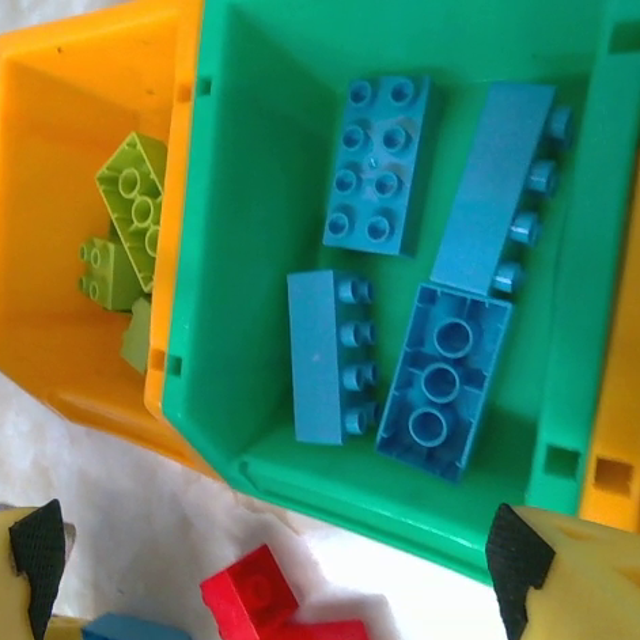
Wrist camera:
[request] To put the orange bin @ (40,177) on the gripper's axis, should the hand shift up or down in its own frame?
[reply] For pointing at the orange bin @ (40,177), the required vertical shift in the gripper frame is up.
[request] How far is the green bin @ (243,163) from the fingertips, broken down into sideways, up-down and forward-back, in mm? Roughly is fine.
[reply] To land the fingertips on the green bin @ (243,163), translate the gripper 9 mm to the left, 45 mm up and 116 mm forward.
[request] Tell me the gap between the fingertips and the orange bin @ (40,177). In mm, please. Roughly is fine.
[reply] The distance separating the orange bin @ (40,177) from the fingertips is 215 mm.
